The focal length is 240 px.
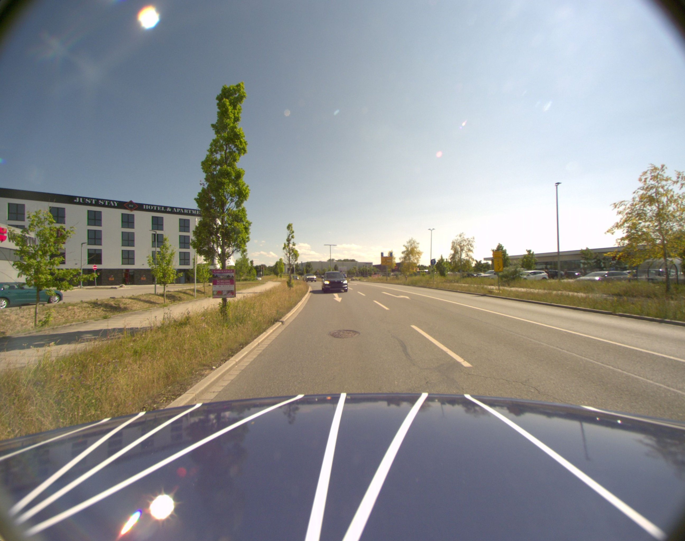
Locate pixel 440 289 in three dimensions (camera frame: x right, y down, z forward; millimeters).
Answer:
(8250, 1387, 20477)

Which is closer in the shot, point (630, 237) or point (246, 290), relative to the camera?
point (630, 237)

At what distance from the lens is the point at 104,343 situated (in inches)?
227

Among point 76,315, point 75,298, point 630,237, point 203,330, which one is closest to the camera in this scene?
point 203,330

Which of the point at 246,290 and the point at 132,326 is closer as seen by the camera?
the point at 132,326

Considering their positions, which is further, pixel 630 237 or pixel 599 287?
pixel 599 287

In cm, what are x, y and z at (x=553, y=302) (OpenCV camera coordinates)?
(941, 131, 1080)

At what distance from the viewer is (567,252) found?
55957mm

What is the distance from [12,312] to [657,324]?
87.5ft

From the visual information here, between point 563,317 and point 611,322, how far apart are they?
3.69 feet

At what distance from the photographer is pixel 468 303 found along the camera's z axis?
12.3m

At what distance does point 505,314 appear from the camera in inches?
355

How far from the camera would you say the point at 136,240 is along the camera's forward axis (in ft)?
139

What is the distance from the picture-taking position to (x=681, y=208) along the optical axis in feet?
40.7

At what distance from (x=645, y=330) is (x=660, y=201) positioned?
40.3 ft

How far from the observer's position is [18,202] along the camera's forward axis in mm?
35498

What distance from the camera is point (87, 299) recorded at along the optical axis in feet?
60.4

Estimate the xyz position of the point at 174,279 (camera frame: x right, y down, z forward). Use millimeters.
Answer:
(-12885, 483, 18280)

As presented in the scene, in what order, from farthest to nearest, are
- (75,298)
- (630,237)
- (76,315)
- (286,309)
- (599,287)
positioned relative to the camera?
(75,298) → (599,287) → (76,315) → (630,237) → (286,309)

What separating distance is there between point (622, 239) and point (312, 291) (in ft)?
66.5

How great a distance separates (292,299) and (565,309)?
1193 centimetres

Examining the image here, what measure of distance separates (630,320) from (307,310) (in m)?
11.1

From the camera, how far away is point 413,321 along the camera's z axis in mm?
7840
